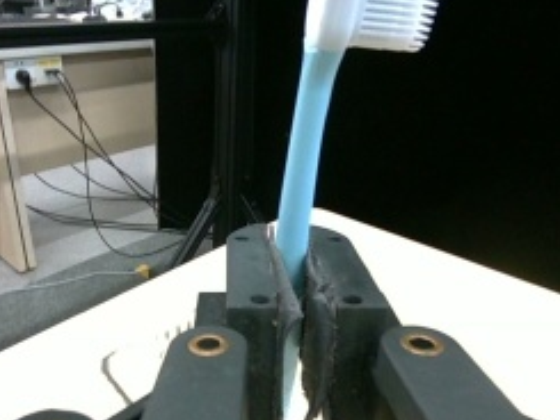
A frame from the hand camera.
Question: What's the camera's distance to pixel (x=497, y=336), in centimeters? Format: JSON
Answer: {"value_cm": 40.1}

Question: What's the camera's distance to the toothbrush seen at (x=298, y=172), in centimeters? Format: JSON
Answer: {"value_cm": 8.9}

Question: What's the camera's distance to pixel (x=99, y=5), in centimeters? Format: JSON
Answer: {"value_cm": 167.0}

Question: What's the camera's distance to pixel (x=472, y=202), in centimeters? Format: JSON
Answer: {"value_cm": 104.3}

